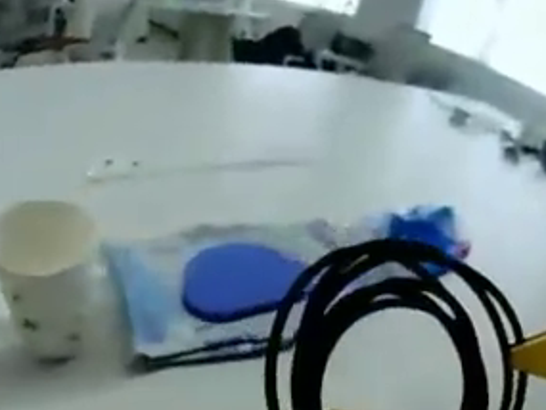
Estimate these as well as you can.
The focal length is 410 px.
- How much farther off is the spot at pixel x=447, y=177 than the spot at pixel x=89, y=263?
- approx. 45.4 centimetres
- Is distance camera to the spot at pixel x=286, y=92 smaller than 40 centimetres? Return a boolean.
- false
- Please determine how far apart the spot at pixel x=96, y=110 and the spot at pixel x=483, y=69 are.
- approx. 241.4 centimetres
